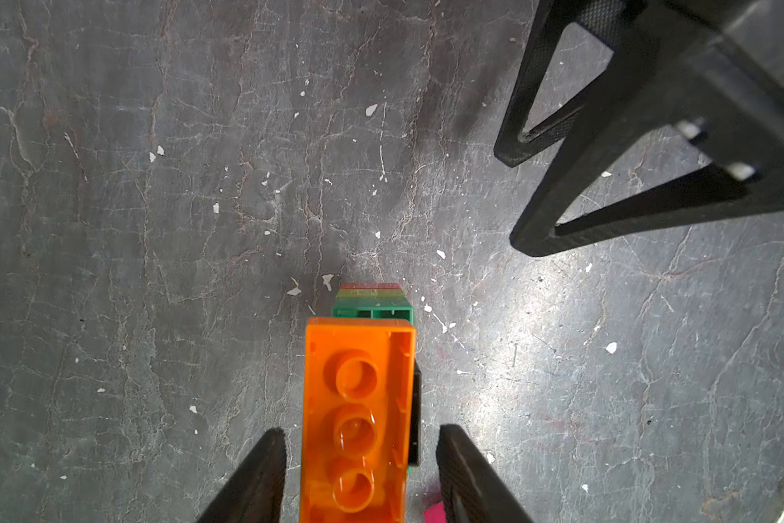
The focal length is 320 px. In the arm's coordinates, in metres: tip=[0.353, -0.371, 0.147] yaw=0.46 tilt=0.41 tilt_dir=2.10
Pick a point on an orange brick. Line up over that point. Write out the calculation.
Orange brick: pixel (353, 431)
Going straight down, the gripper lands at: (362, 449)
Error right in the picture ≈ -0.003 m
Error up in the picture ≈ 0.008 m
Picture right, in the arm's axes = (cos(yaw), sin(yaw)) = (cos(0.46), sin(0.46)) = (0.896, 0.444)
Picture up, in the arm's axes = (-sin(yaw), cos(yaw)) = (-0.444, 0.896)
Move = error right × picture right + error up × picture up = -0.003 × (0.896, 0.444) + 0.008 × (-0.444, 0.896) = (-0.006, 0.006) m
Goal = tip + move = (0.353, -0.371) + (-0.006, 0.006) = (0.347, -0.365) m
Length of the move = √((-0.006)² + 0.006²) = 0.008 m
Lined up before moving (within 0.02 m)? 0.008 < 0.02, so yes
